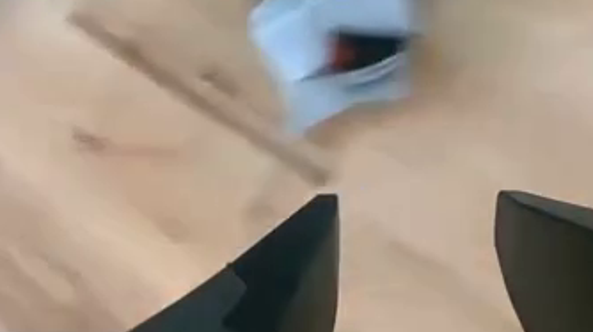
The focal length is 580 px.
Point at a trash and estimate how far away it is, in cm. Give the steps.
Position in the image: (334, 25)
Edge pixels: (267, 66), (416, 14)
Size in the image = sqrt((416 - 267)^2 + (66 - 14)^2) = 158 px
True size: about 7.8 cm
Depth = focal length * true size / size in the image = 580 * 7.8 / 158 = 28.6 cm
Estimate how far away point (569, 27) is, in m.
0.266
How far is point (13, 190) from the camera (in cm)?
34.5
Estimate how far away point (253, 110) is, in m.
0.306
